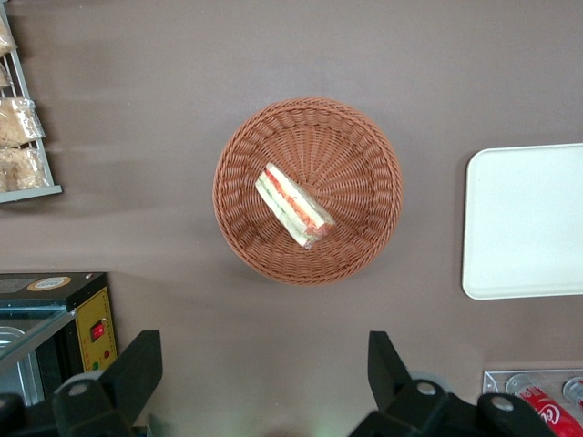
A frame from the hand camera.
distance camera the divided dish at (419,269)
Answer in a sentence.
This image doesn't seem to have a divided dish in it.
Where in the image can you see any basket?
(365,147)
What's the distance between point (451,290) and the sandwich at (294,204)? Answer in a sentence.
I get 34.2 cm.
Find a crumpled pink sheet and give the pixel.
There isn't a crumpled pink sheet in this view.
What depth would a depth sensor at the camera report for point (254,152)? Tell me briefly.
57.2 cm or so.
